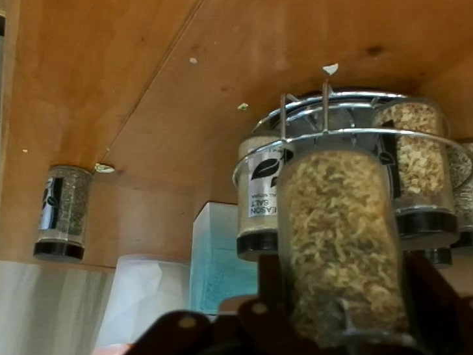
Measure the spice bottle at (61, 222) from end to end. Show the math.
Real size ~ 9.4 cm
Edges: (57, 261), (68, 166)
Apparent size = sqrt((68 - 57)**2 + (261 - 166)**2) = 96 px
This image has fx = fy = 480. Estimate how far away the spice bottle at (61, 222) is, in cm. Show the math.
Depth = focal length * real size / apparent size = 480 * 9.4 / 96 = 47.0 cm
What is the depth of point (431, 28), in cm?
25.8
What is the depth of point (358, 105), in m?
0.312
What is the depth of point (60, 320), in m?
1.433
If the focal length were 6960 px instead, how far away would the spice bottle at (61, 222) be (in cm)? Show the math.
Depth = focal length * real size / apparent size = 6960 * 9.4 / 96 = 681.5 cm
